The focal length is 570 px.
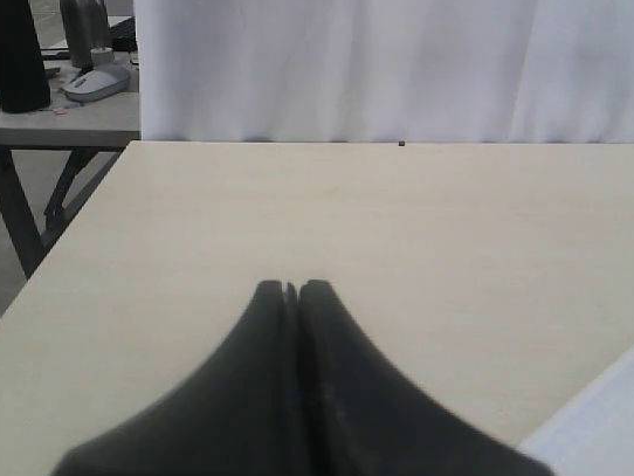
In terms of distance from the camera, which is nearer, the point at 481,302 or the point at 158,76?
the point at 481,302

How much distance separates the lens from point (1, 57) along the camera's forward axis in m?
0.89

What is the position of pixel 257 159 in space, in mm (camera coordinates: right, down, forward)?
(-73, -96, 700)

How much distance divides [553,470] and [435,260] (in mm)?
210

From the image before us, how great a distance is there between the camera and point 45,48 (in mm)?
1329

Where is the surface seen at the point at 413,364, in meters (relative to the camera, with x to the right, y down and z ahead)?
(0.068, 0.089, 0.419)

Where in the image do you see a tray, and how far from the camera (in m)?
(621, 432), 0.372 m

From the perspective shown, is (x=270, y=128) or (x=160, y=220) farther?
(x=270, y=128)

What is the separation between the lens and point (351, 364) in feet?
0.28

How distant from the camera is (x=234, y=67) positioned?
2.287 ft

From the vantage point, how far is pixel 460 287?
49.0 centimetres

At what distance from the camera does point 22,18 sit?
2.909ft

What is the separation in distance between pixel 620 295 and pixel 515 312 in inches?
3.67

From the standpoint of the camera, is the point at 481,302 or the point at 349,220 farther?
the point at 349,220

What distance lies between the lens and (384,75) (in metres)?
0.69

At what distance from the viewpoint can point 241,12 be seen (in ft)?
2.17

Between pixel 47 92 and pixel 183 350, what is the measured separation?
0.74 m

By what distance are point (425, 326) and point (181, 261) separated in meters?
0.22
